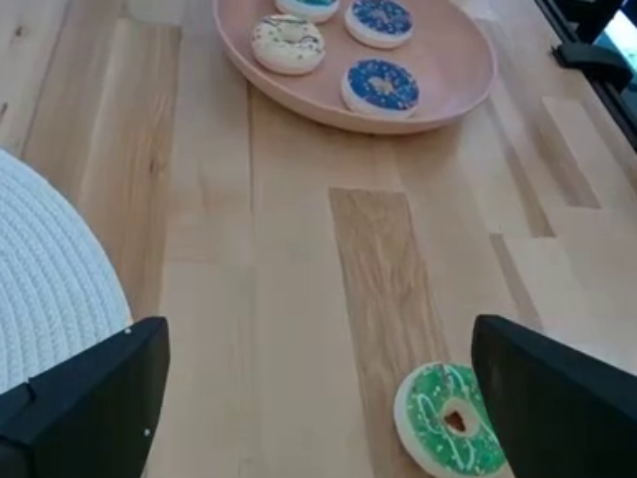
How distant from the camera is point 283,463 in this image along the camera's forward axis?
20.1 cm

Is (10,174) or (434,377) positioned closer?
(434,377)

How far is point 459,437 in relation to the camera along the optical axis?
208 mm

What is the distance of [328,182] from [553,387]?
0.750 feet

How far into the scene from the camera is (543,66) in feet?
1.444

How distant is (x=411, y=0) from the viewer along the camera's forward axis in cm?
42.1

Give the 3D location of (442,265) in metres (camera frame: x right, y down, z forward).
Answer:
(0.064, 0.014, 0.283)

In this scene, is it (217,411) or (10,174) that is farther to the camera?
(10,174)

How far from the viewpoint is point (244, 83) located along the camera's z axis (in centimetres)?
34.1

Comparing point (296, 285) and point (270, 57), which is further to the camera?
point (270, 57)

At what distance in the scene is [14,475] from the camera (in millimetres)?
53

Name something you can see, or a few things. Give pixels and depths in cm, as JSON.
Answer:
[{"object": "green mini", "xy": [452, 422], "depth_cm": 21.5}]

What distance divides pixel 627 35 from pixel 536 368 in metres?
2.937

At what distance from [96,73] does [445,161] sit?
0.720 feet

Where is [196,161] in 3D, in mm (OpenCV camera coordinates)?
(-67, -42, 289)

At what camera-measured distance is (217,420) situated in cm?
20.5

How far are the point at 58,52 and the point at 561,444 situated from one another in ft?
1.121

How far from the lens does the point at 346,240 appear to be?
0.278 meters
